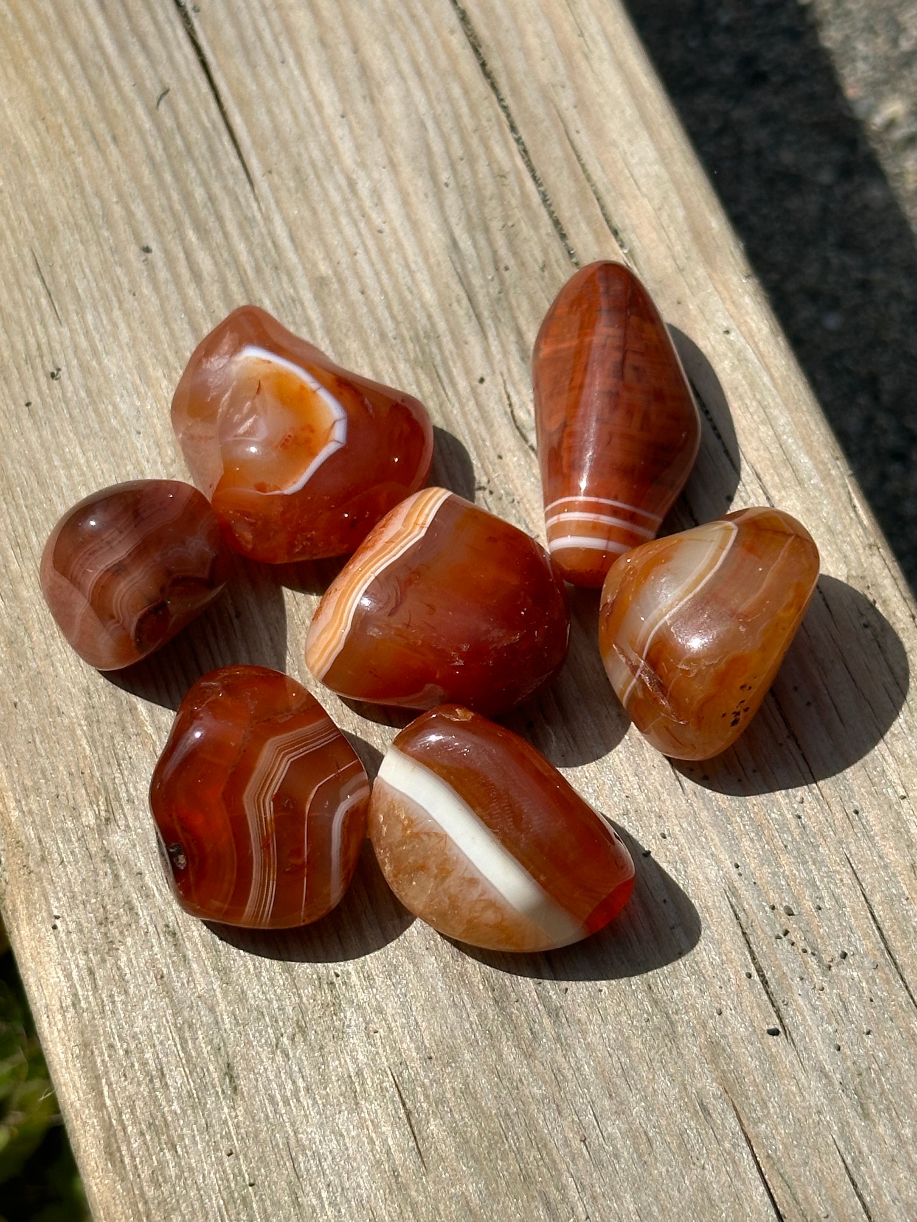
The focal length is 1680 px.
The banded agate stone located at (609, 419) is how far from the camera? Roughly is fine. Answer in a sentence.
From the lens, the banded agate stone located at (609, 419) is about 0.18 m away.
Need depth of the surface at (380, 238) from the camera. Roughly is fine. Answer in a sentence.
The estimated depth of the surface at (380, 238) from the camera is 0.20 m.
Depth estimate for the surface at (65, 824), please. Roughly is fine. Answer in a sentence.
Along the camera's viewing axis, the surface at (65, 824) is 0.18 m out.
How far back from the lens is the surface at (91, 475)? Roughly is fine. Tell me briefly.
The depth of the surface at (91, 475) is 0.19 m.
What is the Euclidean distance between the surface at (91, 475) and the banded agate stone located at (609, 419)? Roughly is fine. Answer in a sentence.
The Euclidean distance from the surface at (91, 475) to the banded agate stone located at (609, 419) measures 0.06 m.
